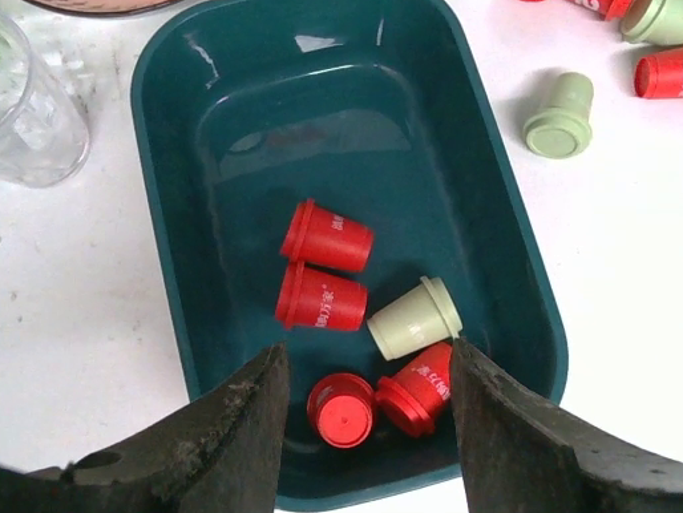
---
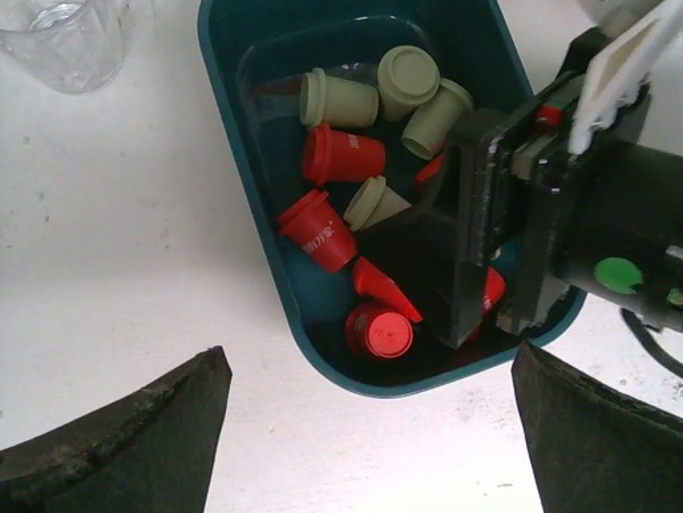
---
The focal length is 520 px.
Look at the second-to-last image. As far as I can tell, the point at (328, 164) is 0.308 m from the camera.
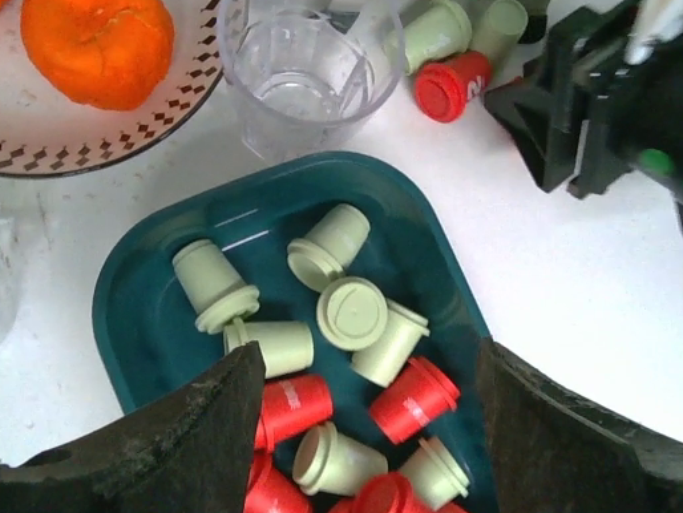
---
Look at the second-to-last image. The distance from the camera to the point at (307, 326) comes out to 0.307 m.
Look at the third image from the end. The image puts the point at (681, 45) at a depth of 0.315 m.
